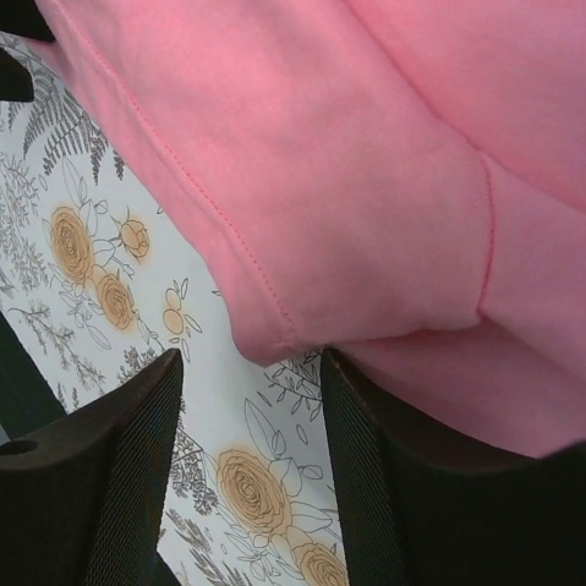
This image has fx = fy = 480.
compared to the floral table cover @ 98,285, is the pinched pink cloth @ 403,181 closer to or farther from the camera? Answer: closer
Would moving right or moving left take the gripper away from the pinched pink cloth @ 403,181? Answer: left
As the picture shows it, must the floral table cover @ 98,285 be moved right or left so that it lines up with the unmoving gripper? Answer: right
